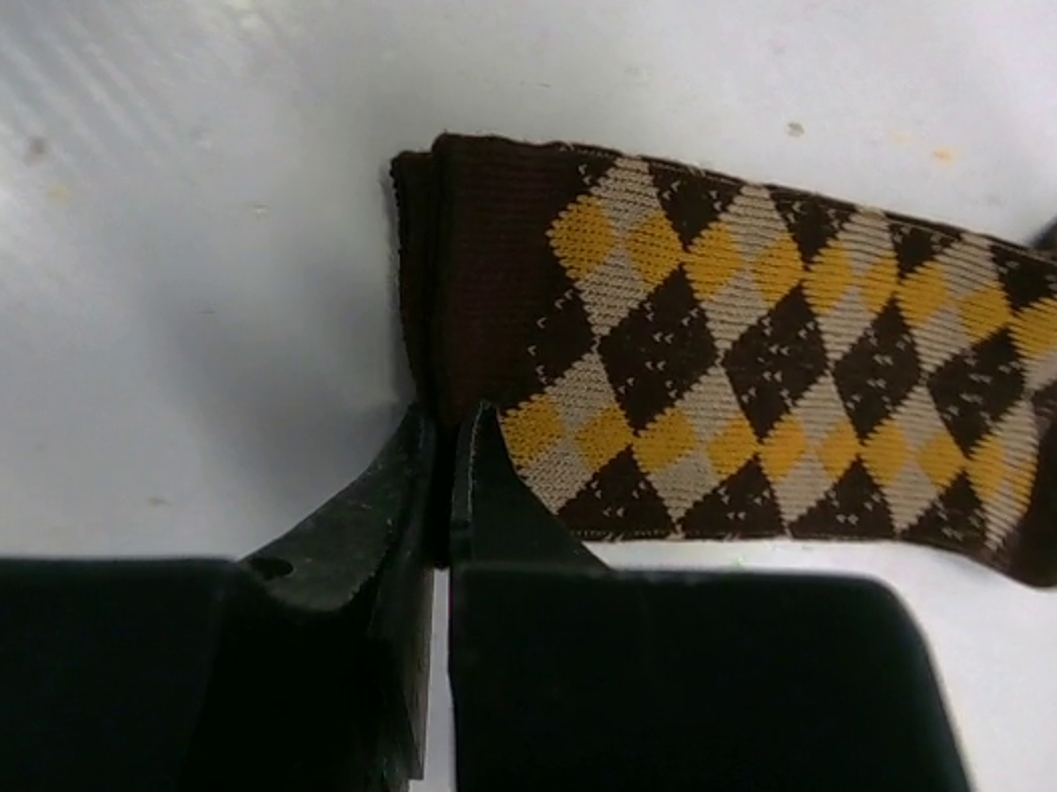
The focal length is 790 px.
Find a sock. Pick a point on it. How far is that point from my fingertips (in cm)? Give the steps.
Where the fingertips would meet: pixel (452, 424), depth: about 14.9 cm
Sock: pixel (716, 358), depth: about 16.4 cm
Forward = object depth - fingertip depth = 16.4 - 14.9 = 1.5 cm
Right of the fingertips: about 5.4 cm
Down from the fingertips: about -1.2 cm
Total distance = sqrt(forward^2 + right^2 + down^2) = sqrt(1.5^2 + 5.4^2 + (-1.2)^2) = 5.7 cm
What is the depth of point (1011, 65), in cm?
18.3
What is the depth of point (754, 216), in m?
0.161
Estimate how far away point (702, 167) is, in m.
0.160
